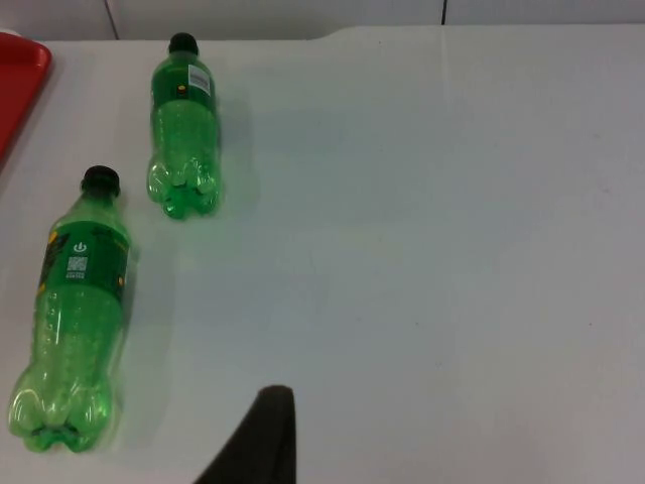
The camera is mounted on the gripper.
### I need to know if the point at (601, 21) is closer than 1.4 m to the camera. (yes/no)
Yes.

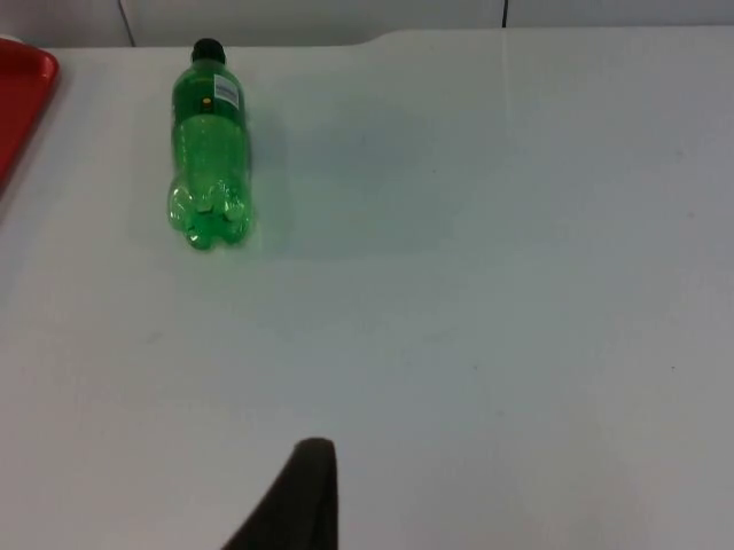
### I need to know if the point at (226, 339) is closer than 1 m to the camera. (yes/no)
Yes.

